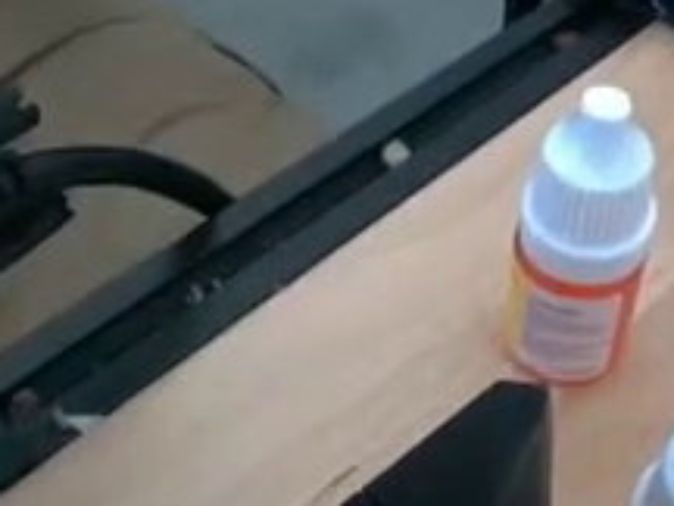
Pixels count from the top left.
How far off is the black frame rail at x=425, y=110 from whoever took this picture, in cm? Round it. Use a full sentence.
From the lens, the black frame rail at x=425, y=110 is about 19 centimetres away.
What's the camera's distance to the surface at x=148, y=326, in cm? Round it. Use a full sentence.
The depth of the surface at x=148, y=326 is 16 centimetres.
How far from the camera would you say the surface at x=572, y=138 is, in cm? Round it. Use a full sentence.
The camera is separated from the surface at x=572, y=138 by 12 centimetres.
From this vantage point, how far off is the surface at x=528, y=35, in cm? Round it. Use a full sentence.
In this image, the depth of the surface at x=528, y=35 is roughly 20 centimetres.
Estimate how far from the lens the surface at x=422, y=39 is. I need it in cm. Round it. Use a full sentence.
In camera coordinates, the surface at x=422, y=39 has a depth of 152 centimetres.
What is the distance between the camera and the surface at x=472, y=304, in cm? Round it. Use a full sentence.
The surface at x=472, y=304 sits 16 centimetres from the camera.
Tell me the distance from the viewpoint to the surface at x=634, y=254. I need it in cm. Round it. Use a full sentence.
As far as I can tell, the surface at x=634, y=254 is 13 centimetres from the camera.
